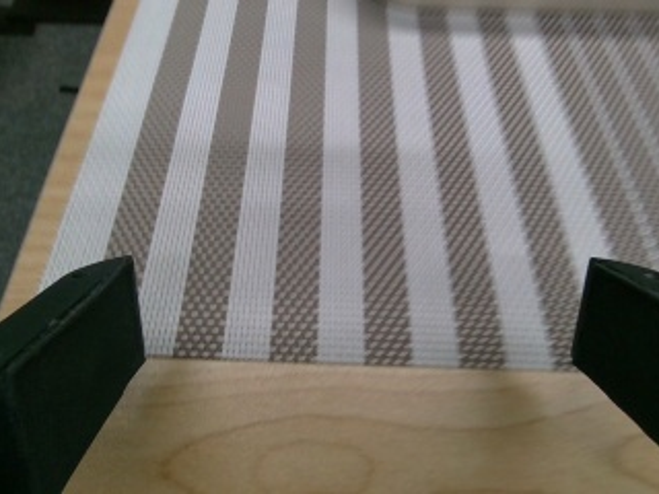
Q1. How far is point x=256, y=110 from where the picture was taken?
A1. I'd say 142 mm.

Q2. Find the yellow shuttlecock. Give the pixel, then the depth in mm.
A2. I can't answer that: there isn't a yellow shuttlecock in the photo.

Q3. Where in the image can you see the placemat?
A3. x=344, y=175

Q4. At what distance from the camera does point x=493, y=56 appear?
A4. I'd estimate 159 mm.

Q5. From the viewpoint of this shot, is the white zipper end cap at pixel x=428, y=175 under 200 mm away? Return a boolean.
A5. I'd need a view that shows the white zipper end cap, and this one doesn't.

